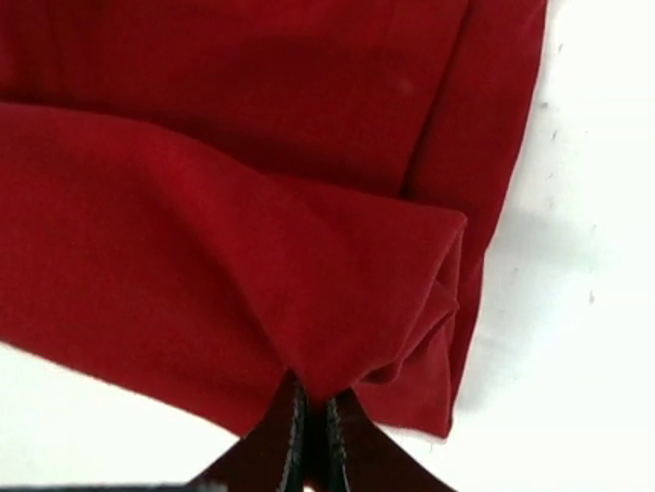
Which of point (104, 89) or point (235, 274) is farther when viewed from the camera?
point (104, 89)

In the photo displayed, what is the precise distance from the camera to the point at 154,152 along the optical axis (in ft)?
0.536

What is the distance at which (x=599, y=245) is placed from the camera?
0.733 feet

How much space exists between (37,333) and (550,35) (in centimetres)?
19.1

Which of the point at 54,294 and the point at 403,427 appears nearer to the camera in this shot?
the point at 54,294

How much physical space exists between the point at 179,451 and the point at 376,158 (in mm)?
180

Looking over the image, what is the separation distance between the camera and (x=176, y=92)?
249 mm

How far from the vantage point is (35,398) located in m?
0.318

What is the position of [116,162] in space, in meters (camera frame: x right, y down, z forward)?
(-0.057, -0.022, 0.163)

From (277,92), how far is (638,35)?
0.129 metres

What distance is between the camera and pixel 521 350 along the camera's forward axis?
23.9 centimetres

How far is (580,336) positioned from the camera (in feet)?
0.761

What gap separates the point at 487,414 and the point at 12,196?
195mm

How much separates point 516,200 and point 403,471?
0.543 ft

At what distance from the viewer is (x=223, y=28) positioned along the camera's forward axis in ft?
0.783

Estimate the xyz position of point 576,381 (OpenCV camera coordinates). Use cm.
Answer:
(9.9, 5.4, 23.5)

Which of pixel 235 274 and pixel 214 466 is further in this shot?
pixel 235 274

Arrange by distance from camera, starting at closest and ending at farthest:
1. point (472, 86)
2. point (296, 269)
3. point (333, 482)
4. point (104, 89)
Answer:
point (333, 482), point (296, 269), point (472, 86), point (104, 89)

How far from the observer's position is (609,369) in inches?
9.09

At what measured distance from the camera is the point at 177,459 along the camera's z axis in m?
0.300

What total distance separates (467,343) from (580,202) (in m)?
0.068

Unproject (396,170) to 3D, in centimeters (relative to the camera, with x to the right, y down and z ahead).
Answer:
(2.6, -2.8, 22.8)

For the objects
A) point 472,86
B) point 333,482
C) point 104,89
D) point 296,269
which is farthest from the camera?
point 104,89
